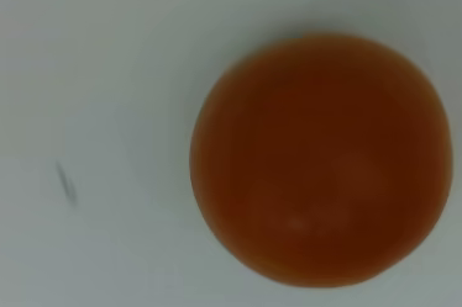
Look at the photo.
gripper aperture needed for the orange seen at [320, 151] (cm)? 6.8
